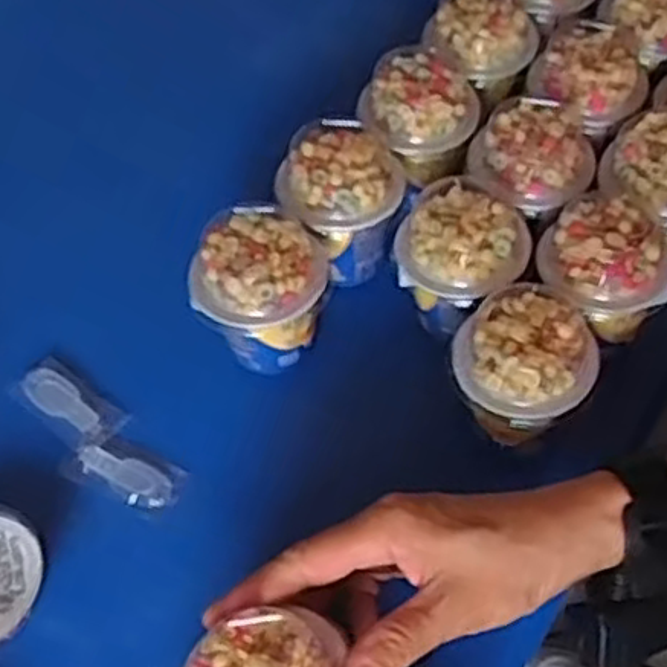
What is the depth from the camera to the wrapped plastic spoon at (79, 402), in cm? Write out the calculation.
Opposite edges: (30, 367), (112, 439)
True size across the line of sight ≈ 5.8 cm
Apparent size = √((112 − 30)² + (439 − 367)²) = 109 px
Focal length ≈ 960 px
Distance = focal length × true size ÷ apparent size = 960 × 5.8 ÷ 109 = 51.1 cm
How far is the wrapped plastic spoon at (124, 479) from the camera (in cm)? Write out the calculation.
Opposite edges: (73, 447), (179, 496)
True size across the line of sight ≈ 6.0 cm
Apparent size = √((179 − 73)² + (496 − 447)²) = 117 px
Distance = focal length × true size ÷ apparent size = 960 × 6.0 ÷ 117 = 49.2 cm
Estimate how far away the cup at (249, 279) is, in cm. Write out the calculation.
Opposite edges: (265, 205), (265, 374)
True size across the line of sight ≈ 8.8 cm
Apparent size = 374 − 205 = 169 px
Distance = focal length × true size ÷ apparent size = 960 × 8.8 ÷ 169 = 50.0 cm
